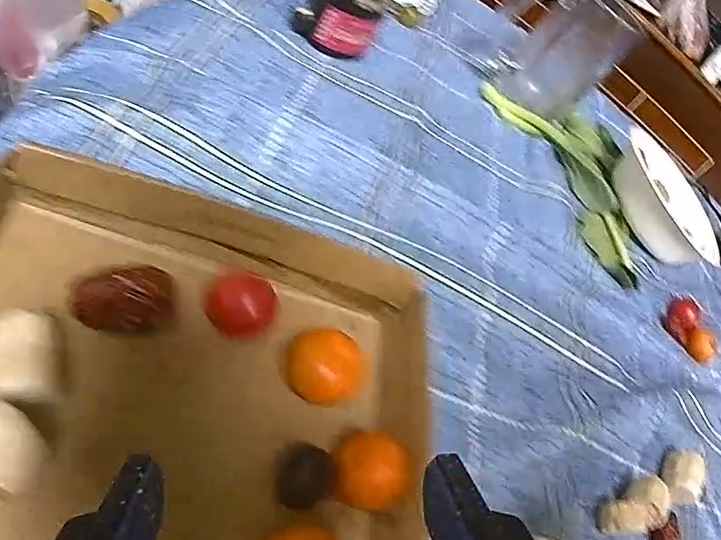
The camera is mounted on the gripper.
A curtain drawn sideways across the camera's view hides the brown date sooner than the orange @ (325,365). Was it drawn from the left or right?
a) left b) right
a
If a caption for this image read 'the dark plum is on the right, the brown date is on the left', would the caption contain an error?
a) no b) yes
a
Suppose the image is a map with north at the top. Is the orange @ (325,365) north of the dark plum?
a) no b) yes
b
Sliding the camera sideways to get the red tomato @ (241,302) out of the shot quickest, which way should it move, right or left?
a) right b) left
a
